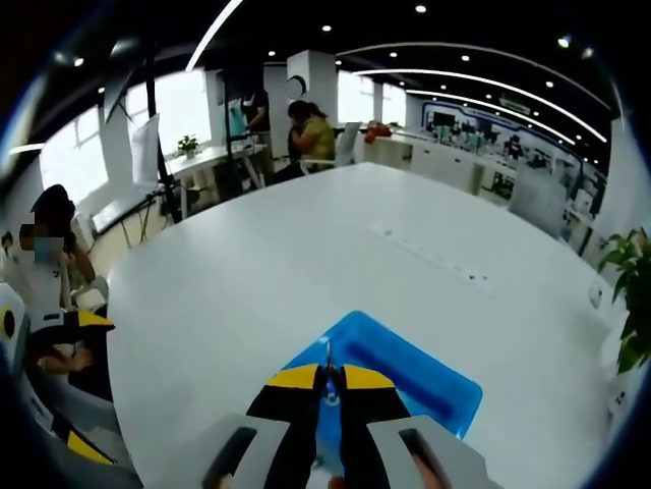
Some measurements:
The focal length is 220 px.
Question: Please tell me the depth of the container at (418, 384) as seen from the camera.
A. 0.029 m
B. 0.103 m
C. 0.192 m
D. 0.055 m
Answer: C.

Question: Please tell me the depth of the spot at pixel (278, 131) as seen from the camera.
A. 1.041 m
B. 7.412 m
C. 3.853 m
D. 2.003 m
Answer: C.

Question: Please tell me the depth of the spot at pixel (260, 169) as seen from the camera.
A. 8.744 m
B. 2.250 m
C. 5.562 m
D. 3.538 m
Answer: B.

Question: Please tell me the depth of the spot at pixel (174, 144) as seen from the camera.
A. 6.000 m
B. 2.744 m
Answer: B.

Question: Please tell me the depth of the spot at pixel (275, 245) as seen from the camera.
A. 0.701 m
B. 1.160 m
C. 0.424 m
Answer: C.

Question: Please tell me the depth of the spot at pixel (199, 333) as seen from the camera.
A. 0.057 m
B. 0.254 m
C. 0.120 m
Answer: B.

